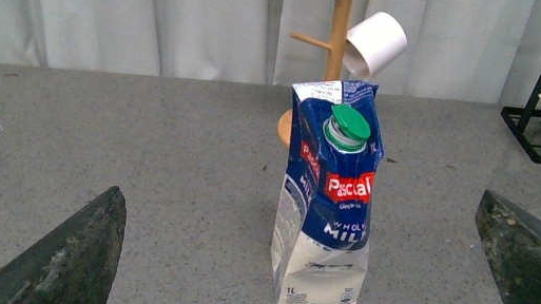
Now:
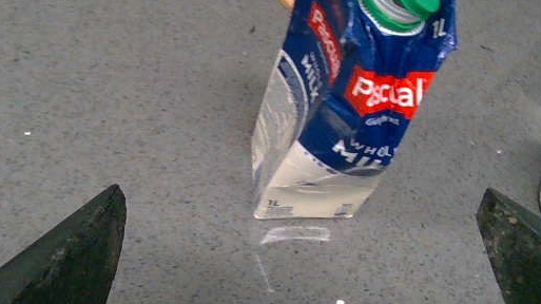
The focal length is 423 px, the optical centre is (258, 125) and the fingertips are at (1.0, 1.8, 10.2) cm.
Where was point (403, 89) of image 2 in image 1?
[359, 184]
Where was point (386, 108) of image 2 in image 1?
[352, 198]
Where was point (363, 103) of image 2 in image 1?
[335, 194]
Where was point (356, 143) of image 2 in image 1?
[337, 222]
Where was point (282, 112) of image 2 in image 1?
[290, 219]
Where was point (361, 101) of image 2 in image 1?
[334, 193]
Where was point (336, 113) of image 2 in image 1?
[322, 204]
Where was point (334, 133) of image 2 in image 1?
[323, 219]
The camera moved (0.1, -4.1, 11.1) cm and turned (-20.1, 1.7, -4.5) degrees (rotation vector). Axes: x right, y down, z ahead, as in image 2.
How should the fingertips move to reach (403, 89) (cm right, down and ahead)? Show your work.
Same point in image 1: (359, 184)
Lens distortion: small
Corrected for the turn = (359, 184) rotated by (20.1, -1.7, 4.5) degrees = (348, 42)
Disparity in x = 348 - 403 = -55 px
Pixels from centre = 348 - 258 = 90 px
Depth = (focal length × move right - pixels from centre × move ahead) / disparity = (423 × 0.1 - 90 × 11.1) / (-55) = (42.3 - 999) / (-55) = -956.7 / (-55) = 17.4 cm
Right of the camera = (x - centre x) × depth / focal length = (403 - 258) × 17.4 / 423 = 6.0 cm
Down from the camera = (y - centre y) × depth / focal length = (89 - 125) × 17.4 / 423 = -1.5 cm
From the fingertips = (right, down, depth) - fingertips = (6.0, -1.5, 17.4) - (1.0, 1.8, 10.2) = (5.0, -3.3, 7.2) cm
Is that point where the fingertips would close? no
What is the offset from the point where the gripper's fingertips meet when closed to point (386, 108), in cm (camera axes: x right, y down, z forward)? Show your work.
Same point in image 1: (352, 198)
Lens distortion: small
Corrected for the turn = (352, 198) rotated by (20.1, -1.7, 4.5) degrees = (339, 55)
Disparity in y = 55 - 108 = -53 px
Pixels from centre = 55 - 125 = -70 px
Depth = (focal length × move down - pixels from centre × move ahead) / disparity = (423 × (-4.1) - (-70) × 11.1) / (-53) = (-1734.3 - (-777)) / (-53) = -957.3 / (-53) = 18.1 cm
Right of the camera = (x - centre x) × depth / focal length = (386 - 258) × 18.1 / 423 = 5.5 cm
Down from the camera = (y - centre y) × depth / focal length = (108 - 125) × 18.1 / 423 = -0.7 cm
From the fingertips = (right, down, depth) - fingertips = (5.5, -0.7, 18.1) - (1.0, 1.8, 10.2) = (4.5, -2.5, 7.9) cm
Is that point where the fingertips would close? no
